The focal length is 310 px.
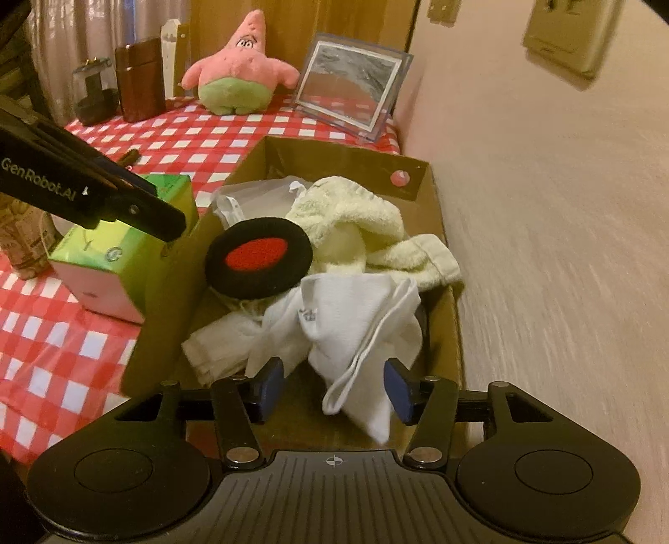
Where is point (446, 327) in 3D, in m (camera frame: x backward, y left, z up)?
(-0.222, -0.085, -0.028)

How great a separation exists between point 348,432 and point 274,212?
20.4 cm

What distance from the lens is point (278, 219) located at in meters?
0.243

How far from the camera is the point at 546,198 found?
138mm

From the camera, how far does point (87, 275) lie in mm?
197

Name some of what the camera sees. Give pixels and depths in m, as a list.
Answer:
- cardboard box (418, 183): 0.381 m
- green carton (121, 254): 0.195 m

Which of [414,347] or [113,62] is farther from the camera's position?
[113,62]

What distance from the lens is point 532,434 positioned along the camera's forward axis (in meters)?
0.057

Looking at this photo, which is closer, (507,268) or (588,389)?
(588,389)

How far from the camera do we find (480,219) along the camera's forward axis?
22.2 centimetres

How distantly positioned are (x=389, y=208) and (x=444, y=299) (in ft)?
0.292

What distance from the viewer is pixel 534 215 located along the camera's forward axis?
0.151m

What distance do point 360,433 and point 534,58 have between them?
291mm

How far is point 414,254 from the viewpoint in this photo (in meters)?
0.247

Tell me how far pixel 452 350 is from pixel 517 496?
172mm

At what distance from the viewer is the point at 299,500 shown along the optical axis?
45mm

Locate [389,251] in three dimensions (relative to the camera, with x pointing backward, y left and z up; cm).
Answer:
(-25.7, -4.7, 3.2)

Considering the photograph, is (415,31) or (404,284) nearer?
(404,284)
